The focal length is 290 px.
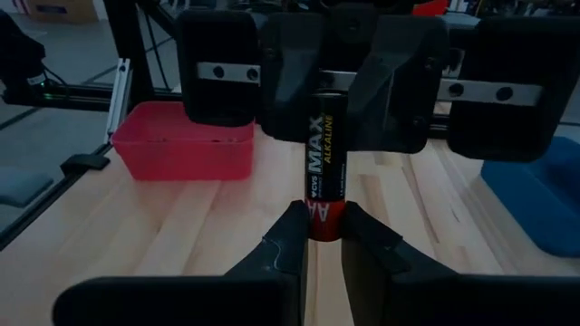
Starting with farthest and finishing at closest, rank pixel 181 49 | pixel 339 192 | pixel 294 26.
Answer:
pixel 181 49 → pixel 294 26 → pixel 339 192

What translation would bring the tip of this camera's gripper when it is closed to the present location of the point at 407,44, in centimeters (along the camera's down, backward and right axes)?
(-6.7, -1.0, 3.6)

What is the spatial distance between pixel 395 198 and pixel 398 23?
0.322m

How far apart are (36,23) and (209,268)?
4.900 meters

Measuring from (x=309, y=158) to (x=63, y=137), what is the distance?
1.960 m

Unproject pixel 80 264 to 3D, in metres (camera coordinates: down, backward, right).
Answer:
(0.103, -0.298, -0.218)

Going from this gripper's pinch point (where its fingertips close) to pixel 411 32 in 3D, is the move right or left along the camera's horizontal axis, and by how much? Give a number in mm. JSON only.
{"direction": "right", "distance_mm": 38}

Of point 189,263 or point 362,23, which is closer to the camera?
point 362,23

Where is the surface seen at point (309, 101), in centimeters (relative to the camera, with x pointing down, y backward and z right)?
(-1.9, -9.0, 0.5)

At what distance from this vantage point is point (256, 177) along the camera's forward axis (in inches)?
16.91

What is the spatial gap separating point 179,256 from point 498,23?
12.72 inches

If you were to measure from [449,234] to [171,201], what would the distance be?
1.151 feet

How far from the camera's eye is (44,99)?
1.813 ft

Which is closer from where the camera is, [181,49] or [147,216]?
[181,49]

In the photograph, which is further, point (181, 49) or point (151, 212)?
point (151, 212)

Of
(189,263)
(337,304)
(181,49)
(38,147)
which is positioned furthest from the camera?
(38,147)

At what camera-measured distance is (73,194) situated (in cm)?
38.1

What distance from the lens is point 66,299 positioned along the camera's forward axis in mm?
34

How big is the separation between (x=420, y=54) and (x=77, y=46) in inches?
152.11

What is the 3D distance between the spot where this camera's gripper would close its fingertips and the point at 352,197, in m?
0.304

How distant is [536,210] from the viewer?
35.0cm

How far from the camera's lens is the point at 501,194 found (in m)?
0.412

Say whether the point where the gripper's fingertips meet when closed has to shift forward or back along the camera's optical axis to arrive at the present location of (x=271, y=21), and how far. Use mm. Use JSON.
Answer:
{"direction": "forward", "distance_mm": 20}

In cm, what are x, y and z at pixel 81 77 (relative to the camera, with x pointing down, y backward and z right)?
(-69.7, -231.6, -168.7)

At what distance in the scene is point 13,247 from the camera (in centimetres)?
31.0

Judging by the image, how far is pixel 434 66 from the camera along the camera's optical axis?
12.3 cm

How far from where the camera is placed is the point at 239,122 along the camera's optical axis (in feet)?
0.539
